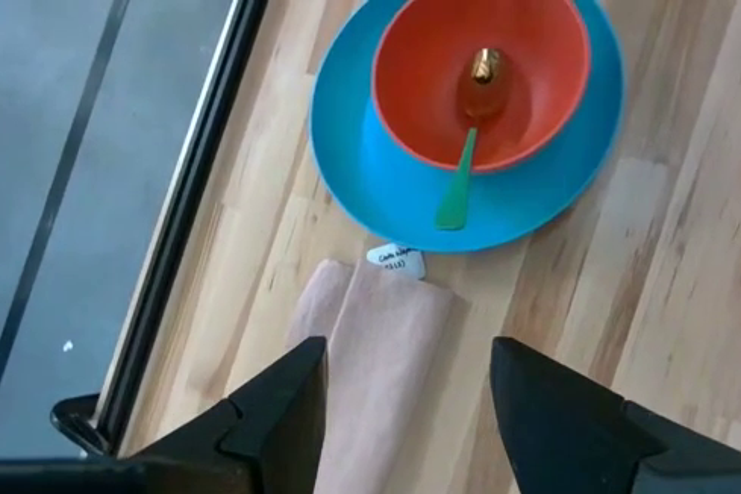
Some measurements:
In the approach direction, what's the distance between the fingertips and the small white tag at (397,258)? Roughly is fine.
30 centimeters

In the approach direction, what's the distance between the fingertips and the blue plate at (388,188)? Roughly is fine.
33 centimeters

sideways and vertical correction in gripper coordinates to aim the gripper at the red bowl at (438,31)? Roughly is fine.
Right by 4 centimeters; up by 11 centimeters

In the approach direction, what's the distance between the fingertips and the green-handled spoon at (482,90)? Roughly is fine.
32 centimeters

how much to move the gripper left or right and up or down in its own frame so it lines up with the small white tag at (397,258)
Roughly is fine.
Right by 1 centimeter; down by 7 centimeters

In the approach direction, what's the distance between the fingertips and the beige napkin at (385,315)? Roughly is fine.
28 centimeters

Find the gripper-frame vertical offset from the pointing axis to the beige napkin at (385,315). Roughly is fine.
Down by 12 centimeters

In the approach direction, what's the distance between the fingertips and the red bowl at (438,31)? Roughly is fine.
33 centimeters

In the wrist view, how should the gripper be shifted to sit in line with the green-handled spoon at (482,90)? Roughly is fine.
Right by 8 centimeters; up by 6 centimeters

